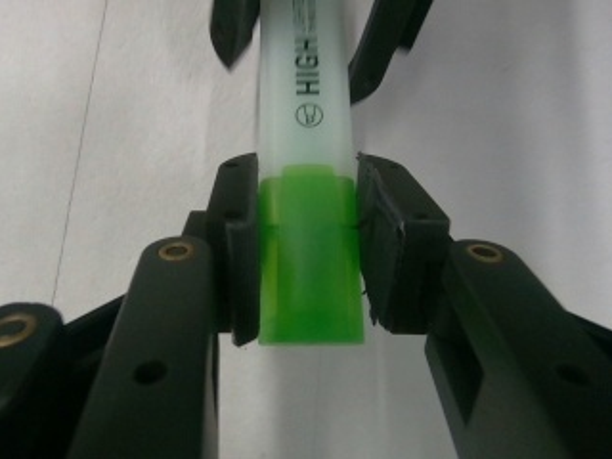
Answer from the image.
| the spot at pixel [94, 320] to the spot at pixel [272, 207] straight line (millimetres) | 41 |
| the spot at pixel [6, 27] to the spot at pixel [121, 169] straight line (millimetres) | 76 |
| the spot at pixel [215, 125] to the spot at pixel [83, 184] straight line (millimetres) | 52 |
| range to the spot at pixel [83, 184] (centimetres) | 14 |
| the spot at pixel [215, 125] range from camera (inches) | 6 |
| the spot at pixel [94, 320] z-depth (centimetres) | 7 |
